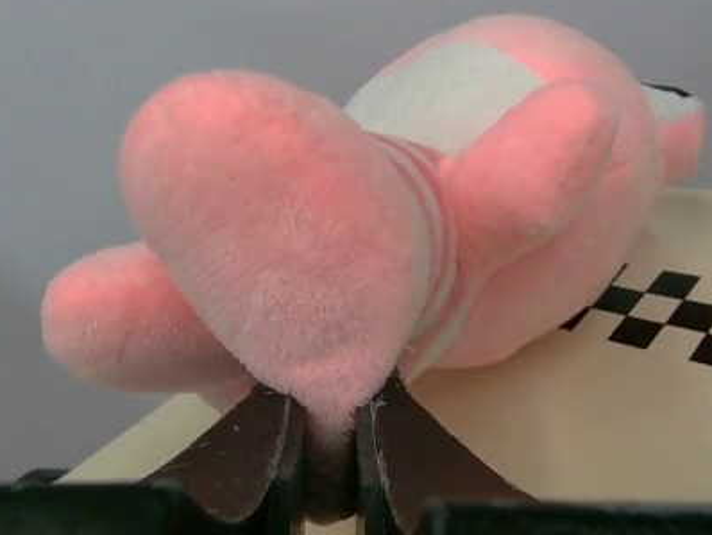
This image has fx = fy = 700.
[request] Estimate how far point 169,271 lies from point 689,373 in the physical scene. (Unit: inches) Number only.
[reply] 5.5
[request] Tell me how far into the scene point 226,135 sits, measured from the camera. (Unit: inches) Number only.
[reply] 3.9
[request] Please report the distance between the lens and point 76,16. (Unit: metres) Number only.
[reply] 0.442
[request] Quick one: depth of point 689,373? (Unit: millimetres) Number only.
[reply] 182
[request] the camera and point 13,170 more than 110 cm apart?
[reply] nope
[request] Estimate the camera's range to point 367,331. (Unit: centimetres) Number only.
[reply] 10.5
